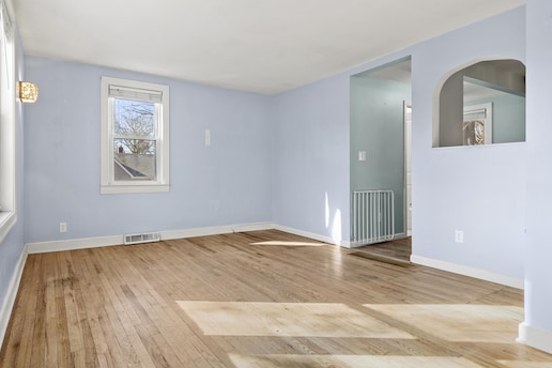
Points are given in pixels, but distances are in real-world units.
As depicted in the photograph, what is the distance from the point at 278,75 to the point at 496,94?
408 centimetres

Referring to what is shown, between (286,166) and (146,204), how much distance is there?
2442 mm

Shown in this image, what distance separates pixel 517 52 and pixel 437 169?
128 cm

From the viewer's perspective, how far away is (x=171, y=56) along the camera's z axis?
4.03 meters

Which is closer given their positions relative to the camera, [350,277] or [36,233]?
[350,277]

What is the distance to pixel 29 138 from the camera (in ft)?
13.1

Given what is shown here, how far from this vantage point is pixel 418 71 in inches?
149

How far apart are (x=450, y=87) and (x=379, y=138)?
53.4 inches

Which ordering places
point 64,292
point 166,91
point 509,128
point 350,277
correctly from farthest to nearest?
1. point 509,128
2. point 166,91
3. point 350,277
4. point 64,292

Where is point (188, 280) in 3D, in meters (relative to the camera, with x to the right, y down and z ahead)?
(-0.86, 0.94, 3.24)

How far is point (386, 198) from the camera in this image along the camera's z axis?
5151 millimetres

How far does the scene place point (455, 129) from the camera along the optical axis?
3911mm

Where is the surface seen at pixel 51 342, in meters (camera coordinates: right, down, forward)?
(-1.39, 0.98, 2.02)

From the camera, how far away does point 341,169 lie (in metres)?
4.85

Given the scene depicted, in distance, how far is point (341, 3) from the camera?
2.83 m

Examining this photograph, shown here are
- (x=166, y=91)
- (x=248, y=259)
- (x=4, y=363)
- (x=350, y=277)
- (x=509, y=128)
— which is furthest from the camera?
(x=509, y=128)

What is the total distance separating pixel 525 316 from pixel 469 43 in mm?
2553

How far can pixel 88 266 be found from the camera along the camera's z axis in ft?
11.8

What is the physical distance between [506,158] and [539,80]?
128cm

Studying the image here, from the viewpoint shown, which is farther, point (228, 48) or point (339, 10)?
point (228, 48)

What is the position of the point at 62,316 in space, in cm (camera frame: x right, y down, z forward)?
(-156, 96, 239)

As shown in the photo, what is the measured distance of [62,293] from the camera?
2813mm

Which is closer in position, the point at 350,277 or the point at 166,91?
the point at 350,277
